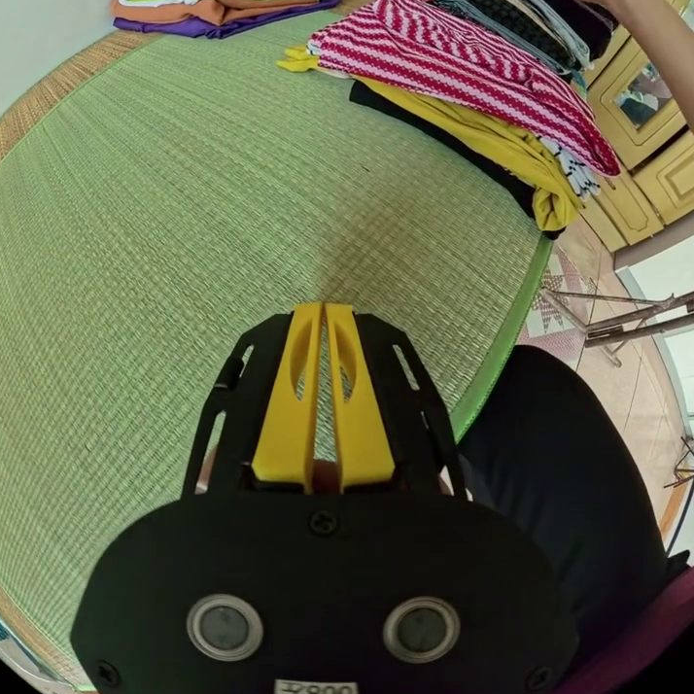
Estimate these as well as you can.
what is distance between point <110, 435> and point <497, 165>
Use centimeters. 53.7 cm
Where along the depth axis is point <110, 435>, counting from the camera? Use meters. 0.196 m
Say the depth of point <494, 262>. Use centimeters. 28.8 cm
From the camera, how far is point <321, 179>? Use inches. 10.5 in
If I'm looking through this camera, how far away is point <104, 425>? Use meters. 0.196 m
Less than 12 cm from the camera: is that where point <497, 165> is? no
